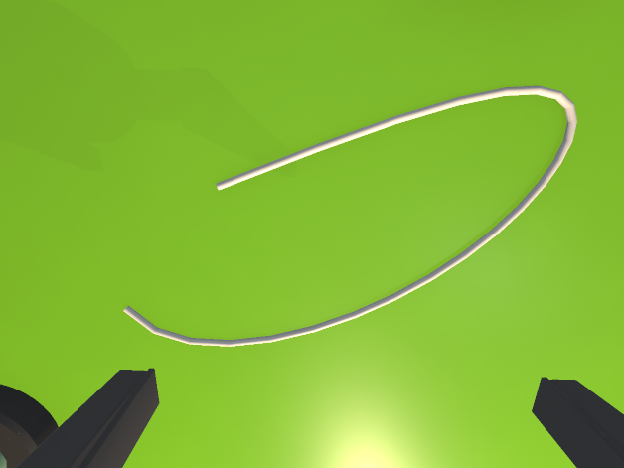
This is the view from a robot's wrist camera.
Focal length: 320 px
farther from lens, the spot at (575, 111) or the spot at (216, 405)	the spot at (216, 405)
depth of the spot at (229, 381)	21 cm
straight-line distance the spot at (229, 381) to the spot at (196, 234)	10 cm
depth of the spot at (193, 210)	18 cm
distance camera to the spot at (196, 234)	19 cm
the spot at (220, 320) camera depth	20 cm
